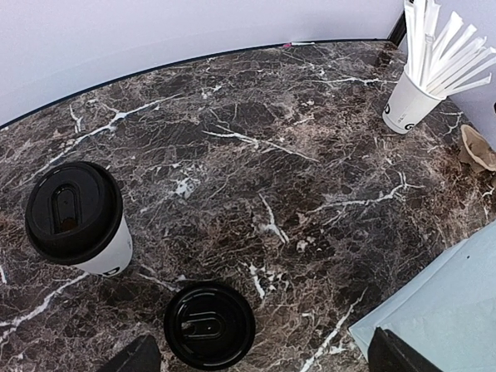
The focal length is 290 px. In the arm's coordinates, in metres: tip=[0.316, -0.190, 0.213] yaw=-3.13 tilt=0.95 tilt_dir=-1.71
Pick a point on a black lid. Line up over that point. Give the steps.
Black lid: pixel (209, 320)
Spot straight below the gripper: (225, 349)
Error right in the image ≈ -0.016 m
Error up in the image ≈ 0.030 m
Image right, in the arm's axes = (cos(yaw), sin(yaw)) = (cos(-3.13), sin(-3.13)) = (-1.000, -0.012)
Image up, in the arm's axes = (-sin(yaw), cos(yaw)) = (0.012, -1.000)
Move = error right × image right + error up × image up = -0.016 × (-1.000, -0.012) + 0.030 × (0.012, -1.000) = (0.016, -0.030) m
Target = tip + move = (0.316, -0.190) + (0.016, -0.030) = (0.332, -0.220) m
Length of the move = √(0.016² + (-0.030)²) = 0.034 m
Lined up before the move (within 0.02 m)? 0.034 ≥ 0.02, so no
